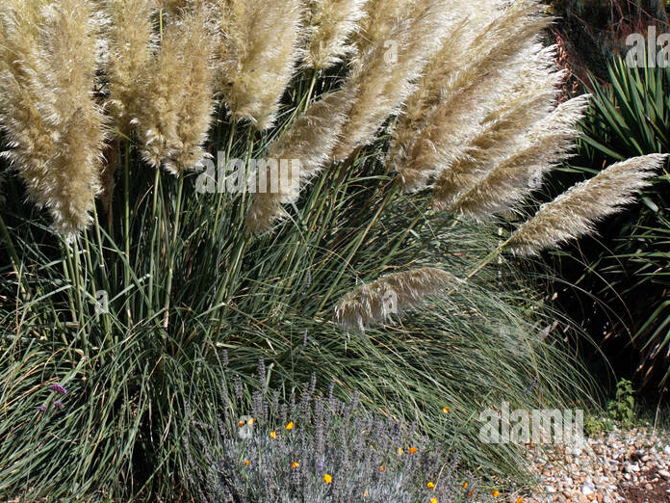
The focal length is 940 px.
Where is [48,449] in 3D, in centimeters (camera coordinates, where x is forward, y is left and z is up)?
(386, 120, -83)

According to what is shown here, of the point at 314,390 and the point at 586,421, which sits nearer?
the point at 314,390

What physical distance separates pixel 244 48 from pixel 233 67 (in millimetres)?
107

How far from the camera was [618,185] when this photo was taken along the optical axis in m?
4.39

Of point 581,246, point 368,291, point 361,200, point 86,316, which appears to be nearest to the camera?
point 368,291

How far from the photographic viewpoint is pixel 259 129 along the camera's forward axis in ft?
13.7

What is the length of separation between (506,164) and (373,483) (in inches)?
64.7

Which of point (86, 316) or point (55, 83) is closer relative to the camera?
point (55, 83)

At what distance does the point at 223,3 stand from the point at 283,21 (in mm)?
332

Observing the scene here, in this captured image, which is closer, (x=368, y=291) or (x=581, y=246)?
(x=368, y=291)

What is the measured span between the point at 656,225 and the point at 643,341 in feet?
2.34

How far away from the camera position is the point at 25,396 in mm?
3878

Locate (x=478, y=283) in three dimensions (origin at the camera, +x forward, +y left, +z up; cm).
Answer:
(516, -77, -17)

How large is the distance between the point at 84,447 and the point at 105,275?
2.49 ft

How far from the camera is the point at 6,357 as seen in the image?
3.93 m

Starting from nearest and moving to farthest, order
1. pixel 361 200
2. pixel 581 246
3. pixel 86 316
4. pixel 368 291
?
pixel 368 291, pixel 86 316, pixel 361 200, pixel 581 246

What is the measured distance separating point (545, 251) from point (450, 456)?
2149 millimetres

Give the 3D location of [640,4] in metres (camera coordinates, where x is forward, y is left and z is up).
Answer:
(22.33, -7.04, 5.73)

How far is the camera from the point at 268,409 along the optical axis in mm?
3994

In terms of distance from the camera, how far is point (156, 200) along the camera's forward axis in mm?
4176

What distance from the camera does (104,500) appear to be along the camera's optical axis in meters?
3.93

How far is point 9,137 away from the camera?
357cm

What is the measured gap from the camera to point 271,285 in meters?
4.34
